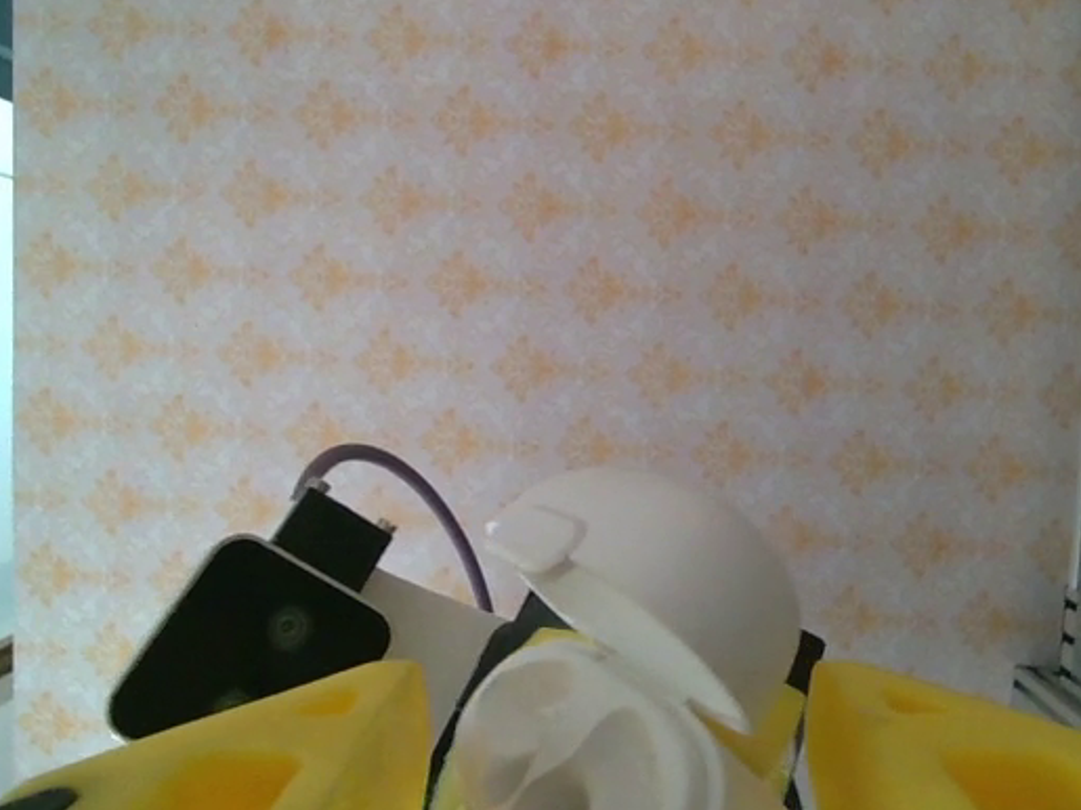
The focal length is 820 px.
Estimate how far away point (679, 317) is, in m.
0.735
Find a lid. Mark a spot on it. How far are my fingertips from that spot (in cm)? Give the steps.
Where the fingertips would meet: at (618, 696), depth: about 9.3 cm
Lid: at (651, 567), depth: about 8.6 cm
Forward = object depth - fingertip depth = 8.6 - 9.3 = -0.7 cm
Right of the fingertips: about 0.3 cm
Down from the fingertips: about -1.6 cm
Total distance = sqrt(forward^2 + right^2 + down^2) = sqrt((-0.7)^2 + 0.3^2 + (-1.6)^2) = 1.8 cm
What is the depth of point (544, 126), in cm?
72.5
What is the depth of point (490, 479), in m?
0.742
